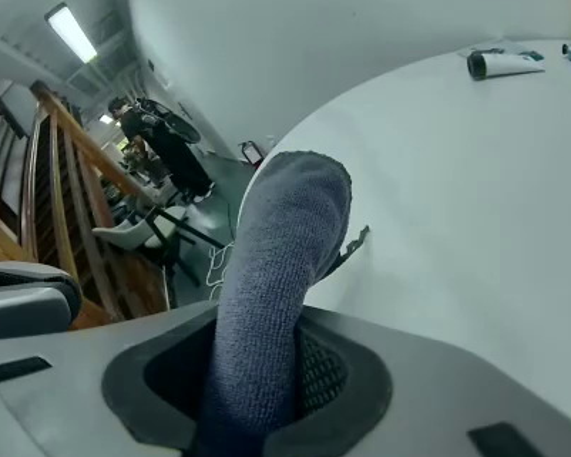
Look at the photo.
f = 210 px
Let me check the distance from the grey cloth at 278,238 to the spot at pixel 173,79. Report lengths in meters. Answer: approx. 2.867 m
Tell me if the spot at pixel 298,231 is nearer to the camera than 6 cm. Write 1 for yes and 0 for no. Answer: 0
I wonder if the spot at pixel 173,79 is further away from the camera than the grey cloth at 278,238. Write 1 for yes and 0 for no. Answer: 1
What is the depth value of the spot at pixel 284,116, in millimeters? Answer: approx. 1104 mm
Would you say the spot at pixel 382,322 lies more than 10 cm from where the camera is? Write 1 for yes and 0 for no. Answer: 1
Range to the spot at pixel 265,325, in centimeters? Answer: approx. 7.1 cm
